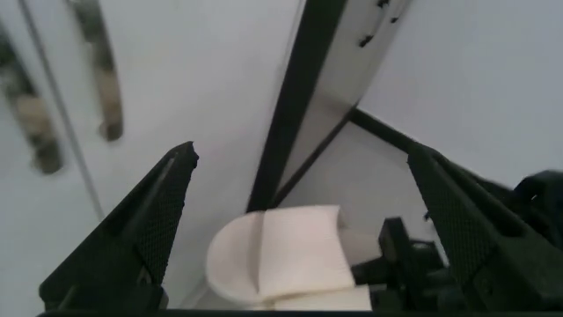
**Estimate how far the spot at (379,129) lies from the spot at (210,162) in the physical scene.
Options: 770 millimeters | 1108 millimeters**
1108 millimeters

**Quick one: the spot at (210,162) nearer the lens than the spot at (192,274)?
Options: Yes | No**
Yes

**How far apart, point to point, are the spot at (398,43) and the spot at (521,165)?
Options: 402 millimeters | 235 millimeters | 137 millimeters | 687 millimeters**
687 millimeters

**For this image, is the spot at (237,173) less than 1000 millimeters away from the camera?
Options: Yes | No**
Yes

